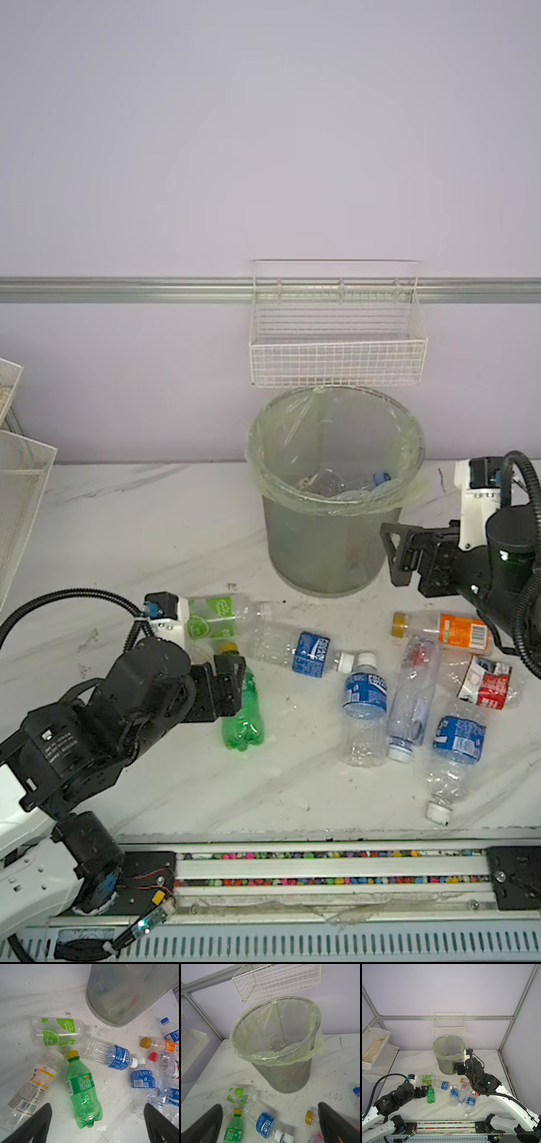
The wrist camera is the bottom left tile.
Do I correct left or right to get aligned with the green soda bottle at 82,1092?

left

Needed: the hand-frame displacement taking the fingertips to the lime-label bottle at 57,1032. (Unit: millimetres)

left by 92 mm, up by 21 mm, forward by 166 mm

What direction, left or right, puts the gripper in line with the white-and-orange-label bottle at 36,1084?

left

what depth is the orange-label bottle at 167,1046 at
(Unit: millimetres)

375 mm

How far is the orange-label bottle at 167,1046 laterally from where the fingertips are in millimetres?

right by 260 mm

Distance the end effector must still advance to draw even with the white-and-orange-label bottle at 36,1084 in millimetres?

81 mm

how far ahead along the gripper direction is the blue-label bottle at 119,1058
(Unit: millimetres)

174 mm

How far does the TCP still need to travel forward to reach the level of the green soda bottle at 82,1092 in millimetres?

92 mm

